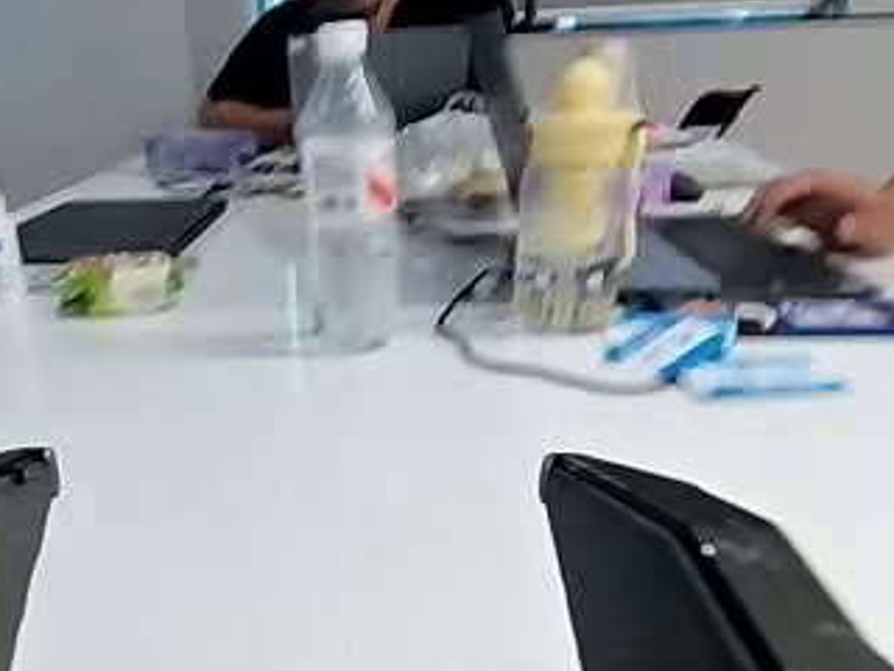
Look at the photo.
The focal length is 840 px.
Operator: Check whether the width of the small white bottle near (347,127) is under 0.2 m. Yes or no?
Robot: Yes
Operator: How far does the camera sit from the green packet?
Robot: 0.756 m
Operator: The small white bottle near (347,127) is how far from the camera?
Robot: 0.583 m
